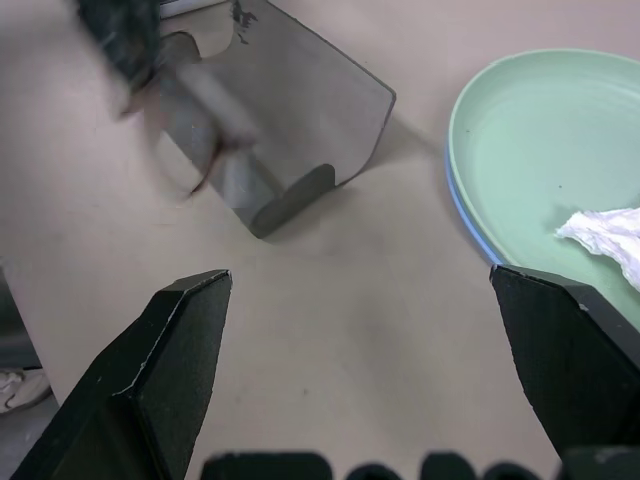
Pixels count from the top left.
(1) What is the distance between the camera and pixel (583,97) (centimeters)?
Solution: 26.6 centimeters
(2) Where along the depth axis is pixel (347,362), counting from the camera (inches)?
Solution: 7.6 inches
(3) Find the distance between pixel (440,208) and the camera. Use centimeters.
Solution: 23.1 centimeters
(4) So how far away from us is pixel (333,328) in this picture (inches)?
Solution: 7.9 inches
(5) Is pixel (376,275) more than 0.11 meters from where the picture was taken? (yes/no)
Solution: Yes
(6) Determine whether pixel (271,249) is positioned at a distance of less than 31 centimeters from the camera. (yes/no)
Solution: Yes
